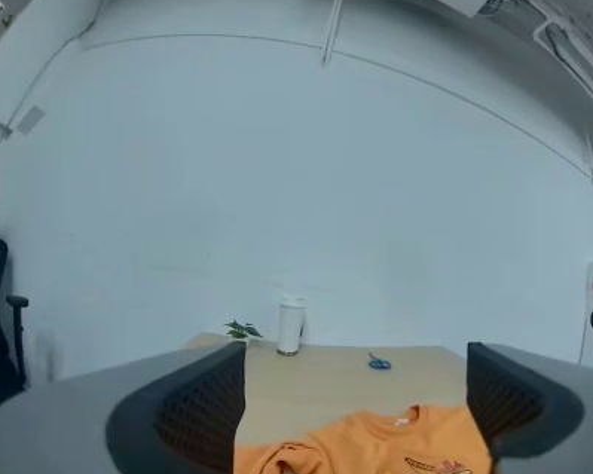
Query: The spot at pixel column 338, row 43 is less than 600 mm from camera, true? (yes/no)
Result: no
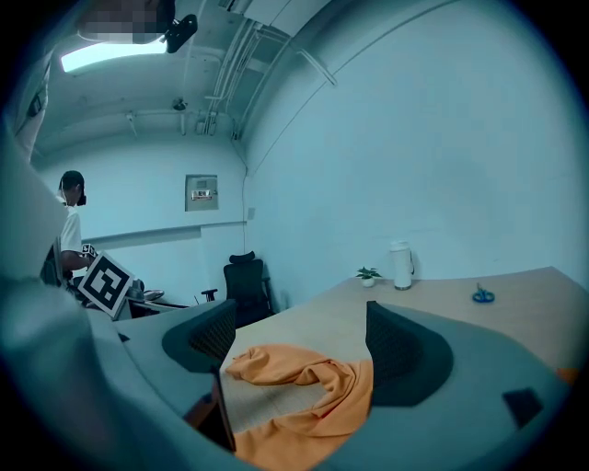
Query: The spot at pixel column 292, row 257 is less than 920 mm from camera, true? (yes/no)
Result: no
